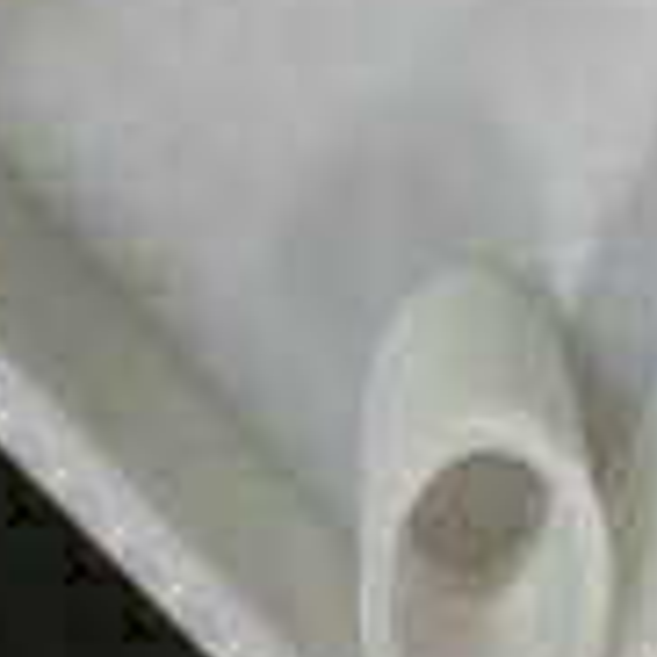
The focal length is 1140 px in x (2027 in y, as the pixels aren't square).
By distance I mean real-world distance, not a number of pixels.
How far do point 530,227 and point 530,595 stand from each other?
30 mm

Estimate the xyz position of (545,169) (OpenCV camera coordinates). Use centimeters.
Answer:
(3.1, -1.3, 16.4)

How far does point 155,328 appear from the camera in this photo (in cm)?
17.0

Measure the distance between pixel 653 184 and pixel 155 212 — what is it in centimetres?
7.2

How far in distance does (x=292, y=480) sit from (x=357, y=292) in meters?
0.020

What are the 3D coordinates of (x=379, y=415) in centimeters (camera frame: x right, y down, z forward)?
(0.7, 0.7, 16.2)

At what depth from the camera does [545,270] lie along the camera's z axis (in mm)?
168

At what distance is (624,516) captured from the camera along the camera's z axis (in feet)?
0.549

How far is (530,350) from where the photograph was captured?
0.520 ft

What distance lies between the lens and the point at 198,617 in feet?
0.498

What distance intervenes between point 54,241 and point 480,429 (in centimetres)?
6.3

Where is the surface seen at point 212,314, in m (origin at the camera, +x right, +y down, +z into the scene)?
(-0.017, -0.001, 0.170)

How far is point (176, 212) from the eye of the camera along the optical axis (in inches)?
6.54

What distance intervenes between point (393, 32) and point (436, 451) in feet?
0.115

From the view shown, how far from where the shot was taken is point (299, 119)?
16.3 centimetres

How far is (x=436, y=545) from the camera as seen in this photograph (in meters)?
0.174

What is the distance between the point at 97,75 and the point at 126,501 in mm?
36

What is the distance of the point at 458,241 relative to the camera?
167mm
